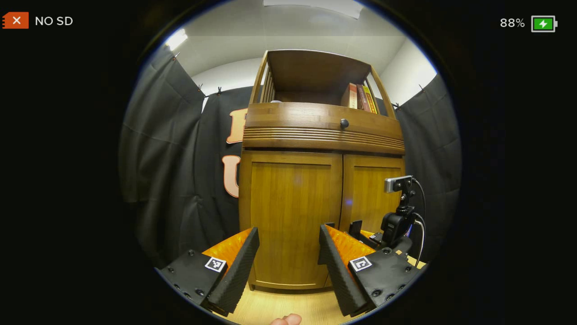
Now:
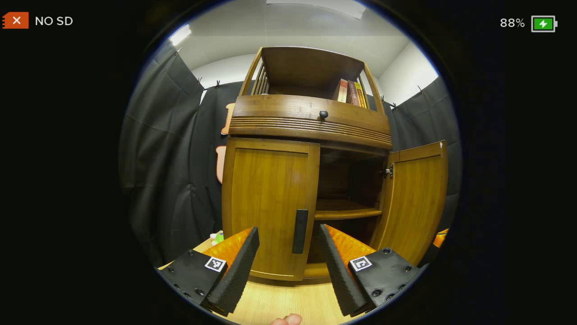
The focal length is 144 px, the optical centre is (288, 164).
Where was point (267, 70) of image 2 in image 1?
[273, 75]
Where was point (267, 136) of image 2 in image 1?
[286, 149]
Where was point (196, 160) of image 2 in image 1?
[202, 171]
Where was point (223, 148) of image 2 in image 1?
[231, 158]
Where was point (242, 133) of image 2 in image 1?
[259, 146]
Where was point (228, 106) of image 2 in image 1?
[232, 114]
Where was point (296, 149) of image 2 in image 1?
[318, 161]
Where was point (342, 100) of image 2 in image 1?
[354, 106]
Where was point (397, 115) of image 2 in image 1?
[401, 115]
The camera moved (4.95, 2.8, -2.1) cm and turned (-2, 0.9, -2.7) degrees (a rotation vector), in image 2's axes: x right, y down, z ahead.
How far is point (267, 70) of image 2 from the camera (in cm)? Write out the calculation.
Match in image 1: (273, 75)
Lens distortion: too large to triangulate
Depth ≈ 65.2 cm
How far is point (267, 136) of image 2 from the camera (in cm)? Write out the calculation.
Match in image 1: (286, 149)
Lens distortion: small
Corrected for the turn = (286, 149) rotated by (2, -0.9, 2.7) degrees = (285, 144)
Disparity in x = 285 − 267 = 18 px
Pixels from centre = 285 − 288 = -3 px
Depth = (focal length × move right − pixels from centre × move ahead) ÷ disparity = (144 × 4.95 − (-3) × (-2.1)) ÷ 18 = (712.8 − 6.3) ÷ 18 = 706.5 ÷ 18 = 39.2 cm
